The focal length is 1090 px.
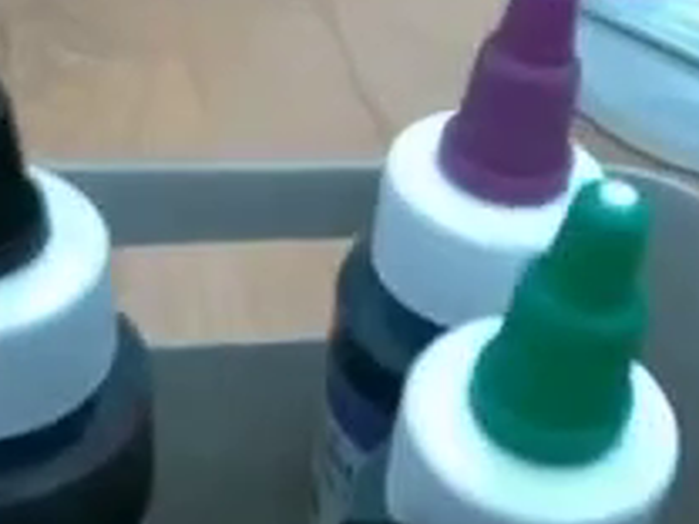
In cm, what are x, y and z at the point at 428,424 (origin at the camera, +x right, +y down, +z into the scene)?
(0.7, 1.5, 9.8)

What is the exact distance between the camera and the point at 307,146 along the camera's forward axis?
0.303 meters

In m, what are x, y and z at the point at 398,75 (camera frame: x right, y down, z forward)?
(0.016, -0.056, 0.336)

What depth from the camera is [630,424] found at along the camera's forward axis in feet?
0.323

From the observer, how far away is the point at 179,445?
6.97 inches

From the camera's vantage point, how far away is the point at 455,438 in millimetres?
97

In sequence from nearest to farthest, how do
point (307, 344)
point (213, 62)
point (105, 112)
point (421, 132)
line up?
point (421, 132)
point (307, 344)
point (105, 112)
point (213, 62)

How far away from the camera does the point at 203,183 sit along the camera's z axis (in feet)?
0.501

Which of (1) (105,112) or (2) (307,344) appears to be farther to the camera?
(1) (105,112)

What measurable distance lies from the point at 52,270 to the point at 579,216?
0.051 metres

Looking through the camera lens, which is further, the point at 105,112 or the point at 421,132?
the point at 105,112

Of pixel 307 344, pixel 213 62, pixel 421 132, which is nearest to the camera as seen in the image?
pixel 421 132

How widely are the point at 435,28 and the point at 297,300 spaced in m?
0.141

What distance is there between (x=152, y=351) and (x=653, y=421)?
8.8cm

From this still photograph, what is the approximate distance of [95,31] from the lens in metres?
0.333

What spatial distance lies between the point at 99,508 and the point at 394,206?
0.046 metres

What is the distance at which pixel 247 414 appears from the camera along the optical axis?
0.176 m

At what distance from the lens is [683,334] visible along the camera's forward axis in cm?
16.5

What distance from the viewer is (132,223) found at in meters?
0.153

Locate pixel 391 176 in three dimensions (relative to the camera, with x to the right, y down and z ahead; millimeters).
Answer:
(5, -9, 125)

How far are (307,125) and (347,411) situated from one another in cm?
18.0

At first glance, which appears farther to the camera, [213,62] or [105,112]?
[213,62]
